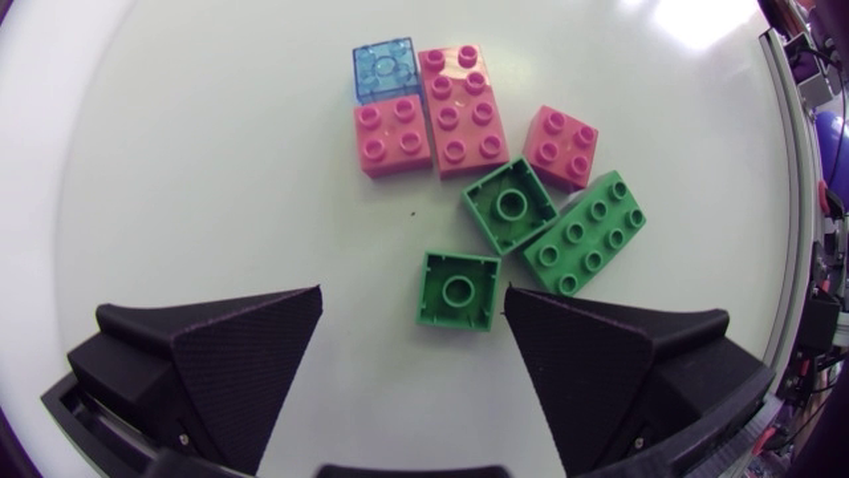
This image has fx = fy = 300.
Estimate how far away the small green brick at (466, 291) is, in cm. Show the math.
Actual size ≈ 3.1 cm
Endpoints: (422, 286), (495, 295)
Size in pixels = √((495 - 422)² + (295 - 286)²) = 74 px
Distance = focal length · actual size / size in pixels = 300 · 3.1 / 74 = 12.6 cm
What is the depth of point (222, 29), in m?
0.172
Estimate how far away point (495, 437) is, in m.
0.131
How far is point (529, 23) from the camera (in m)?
0.146
